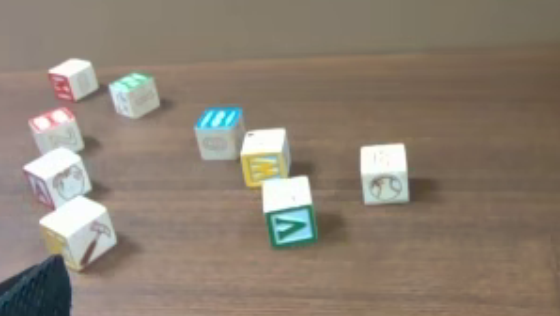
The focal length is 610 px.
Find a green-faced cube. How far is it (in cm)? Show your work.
Location: (288, 211)
Edges: (283, 179), (295, 246)
Span in the image = √((295 - 283)² + (246 - 179)²) = 68 px
Real span ≈ 4.1 cm
Distance from the camera = focal length · real span / span in the image = 610 · 4.1 / 68 = 36.8 cm
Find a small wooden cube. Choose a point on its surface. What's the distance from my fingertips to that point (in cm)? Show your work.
Where the fingertips would meet: at (363, 295), depth ≈ 9.5 cm
Small wooden cube: at (76, 226), depth ≈ 36.8 cm
Ahead = object depth - fingertip depth = 36.8 - 9.5 = 27.3 cm
Right of the fingertips ≈ -17.5 cm
Down from the fingertips ≈ 5.9 cm
Total distance = √(ahead² + right² + down²) = √(27.3² + (-17.5)² + 5.9²) = 33.0 cm
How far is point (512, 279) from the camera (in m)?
0.336
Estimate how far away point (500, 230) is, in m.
0.373
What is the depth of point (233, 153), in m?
0.471
